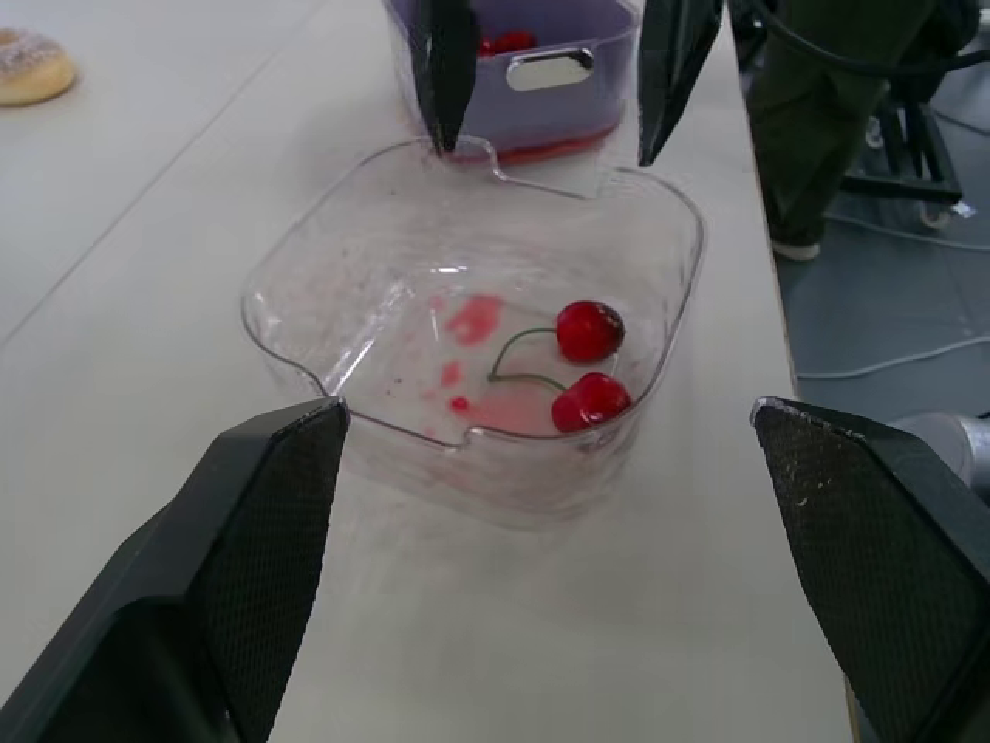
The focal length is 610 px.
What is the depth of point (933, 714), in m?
0.06
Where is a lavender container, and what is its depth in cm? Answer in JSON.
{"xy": [582, 70], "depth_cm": 36.4}
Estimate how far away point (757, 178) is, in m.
0.37
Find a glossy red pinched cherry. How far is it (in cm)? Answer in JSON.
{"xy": [590, 325], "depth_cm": 27.2}
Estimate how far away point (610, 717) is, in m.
0.18
